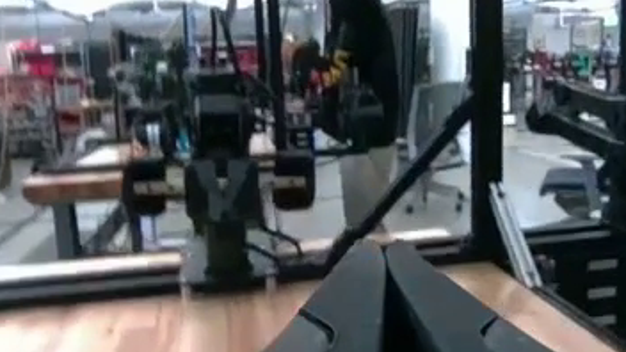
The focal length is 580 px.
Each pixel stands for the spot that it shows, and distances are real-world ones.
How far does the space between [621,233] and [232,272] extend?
680 mm

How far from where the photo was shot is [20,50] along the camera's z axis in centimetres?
474.4

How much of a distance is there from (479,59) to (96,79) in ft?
14.607

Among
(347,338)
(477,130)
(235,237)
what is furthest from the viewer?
(477,130)

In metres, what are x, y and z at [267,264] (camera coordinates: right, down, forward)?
(-0.065, 0.128, 0.847)

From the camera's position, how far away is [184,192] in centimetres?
58.9

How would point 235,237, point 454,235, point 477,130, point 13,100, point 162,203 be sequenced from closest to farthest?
1. point 162,203
2. point 235,237
3. point 477,130
4. point 454,235
5. point 13,100

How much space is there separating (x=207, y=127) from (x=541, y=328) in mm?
434

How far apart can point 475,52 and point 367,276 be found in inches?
32.06

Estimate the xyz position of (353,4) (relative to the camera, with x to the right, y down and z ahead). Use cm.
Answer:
(18.4, -78.5, 262.2)

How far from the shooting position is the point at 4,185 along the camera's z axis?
4955mm

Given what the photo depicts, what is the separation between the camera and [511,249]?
2.693 feet

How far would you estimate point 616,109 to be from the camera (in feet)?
3.214

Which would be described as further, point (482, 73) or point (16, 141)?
point (16, 141)

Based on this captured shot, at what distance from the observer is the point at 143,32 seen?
4.666 metres

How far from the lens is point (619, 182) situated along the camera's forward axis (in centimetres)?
97.8

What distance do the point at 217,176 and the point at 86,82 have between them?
462.7cm

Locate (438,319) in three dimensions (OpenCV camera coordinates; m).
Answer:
(0.016, 0.019, 0.074)

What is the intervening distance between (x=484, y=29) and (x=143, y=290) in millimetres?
620

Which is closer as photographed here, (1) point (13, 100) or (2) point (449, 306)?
(2) point (449, 306)

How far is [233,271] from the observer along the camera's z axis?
0.812 metres

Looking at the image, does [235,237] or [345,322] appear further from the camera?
[235,237]

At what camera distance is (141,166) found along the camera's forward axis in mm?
592
